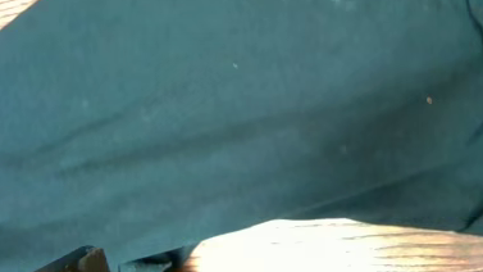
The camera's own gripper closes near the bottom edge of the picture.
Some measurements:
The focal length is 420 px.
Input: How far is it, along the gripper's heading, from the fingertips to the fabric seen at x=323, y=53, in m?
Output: 0.163 m
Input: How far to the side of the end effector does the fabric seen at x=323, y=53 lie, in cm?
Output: 1.2 cm to the right
